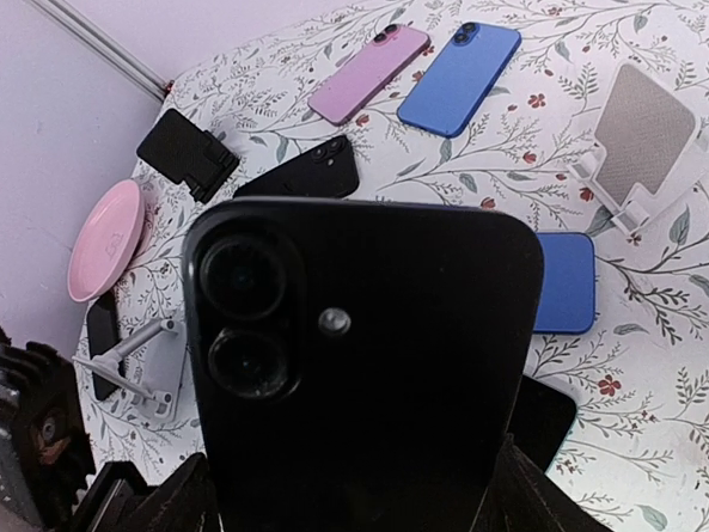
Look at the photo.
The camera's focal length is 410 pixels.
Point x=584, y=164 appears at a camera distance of twenty-six centimetres.
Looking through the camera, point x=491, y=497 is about nine centimetres away.
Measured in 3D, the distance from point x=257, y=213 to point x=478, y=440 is seven centimetres.
